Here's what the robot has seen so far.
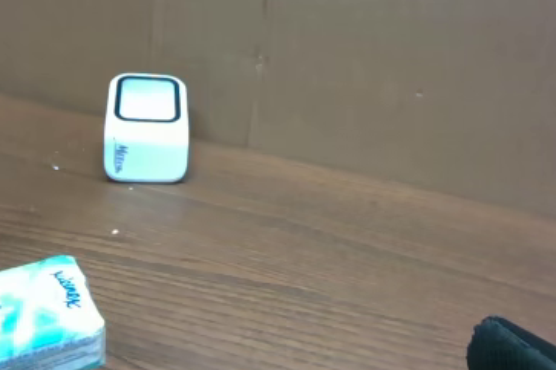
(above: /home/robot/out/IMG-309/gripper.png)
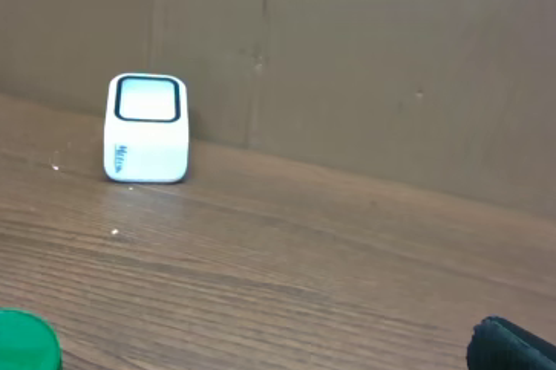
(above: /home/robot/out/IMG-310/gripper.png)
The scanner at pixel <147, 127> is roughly 0.09 metres across.
